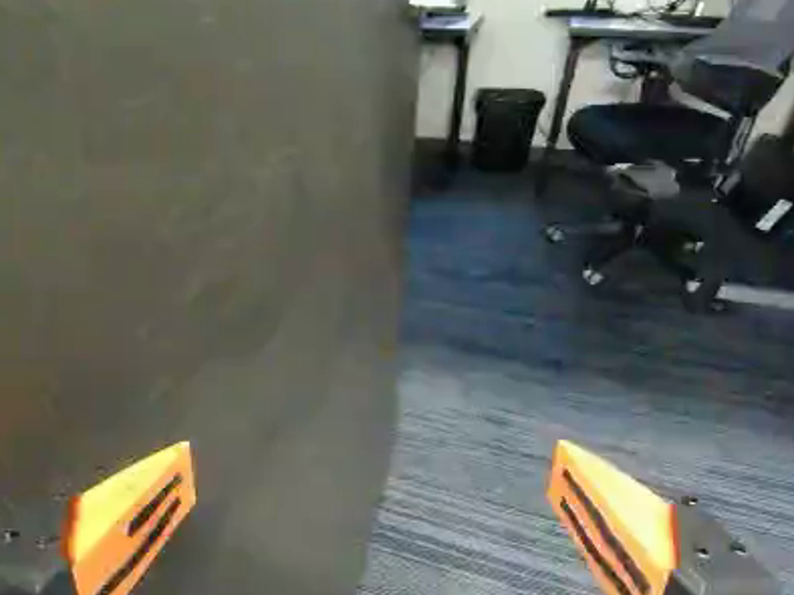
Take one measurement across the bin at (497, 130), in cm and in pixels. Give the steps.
Real size: about 33.5 cm
Edge pixels: (475, 129), (535, 132)
Size in the image = sqrt((535 - 475)^2 + (132 - 129)^2) = 60 px
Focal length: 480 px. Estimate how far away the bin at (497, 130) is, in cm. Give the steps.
Depth = focal length * real size / size in the image = 480 * 33.5 / 60 = 268.0 cm
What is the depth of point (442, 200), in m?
2.475
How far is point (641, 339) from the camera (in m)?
1.593
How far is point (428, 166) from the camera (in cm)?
282.2
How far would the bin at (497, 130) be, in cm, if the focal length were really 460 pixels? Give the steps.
Depth = focal length * real size / size in the image = 460 * 33.5 / 60 = 256.8 cm
